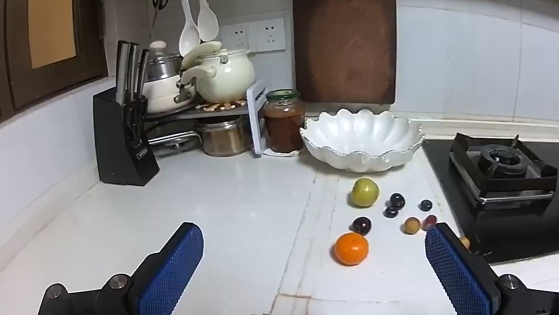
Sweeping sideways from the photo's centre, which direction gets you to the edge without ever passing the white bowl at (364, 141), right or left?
left

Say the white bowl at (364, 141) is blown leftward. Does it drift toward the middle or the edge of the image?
the middle

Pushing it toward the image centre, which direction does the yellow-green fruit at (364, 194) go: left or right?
left

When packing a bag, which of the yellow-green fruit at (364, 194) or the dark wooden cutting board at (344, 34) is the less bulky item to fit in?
the yellow-green fruit

